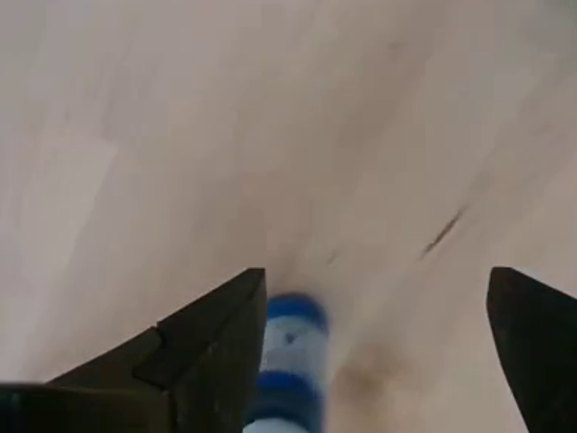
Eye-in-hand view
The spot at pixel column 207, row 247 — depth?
Approximately 8.9 inches.
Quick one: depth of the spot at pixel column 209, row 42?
Approximately 7.7 inches.
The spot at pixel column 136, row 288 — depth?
Approximately 9.2 inches.
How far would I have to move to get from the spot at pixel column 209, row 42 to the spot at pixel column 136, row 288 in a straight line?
Approximately 4.7 inches.
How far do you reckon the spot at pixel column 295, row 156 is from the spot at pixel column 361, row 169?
Approximately 1.1 inches.
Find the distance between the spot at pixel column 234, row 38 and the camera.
Approximately 7.7 inches.
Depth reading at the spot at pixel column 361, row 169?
Approximately 8.2 inches.
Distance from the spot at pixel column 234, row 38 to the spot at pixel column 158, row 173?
Approximately 2.6 inches.
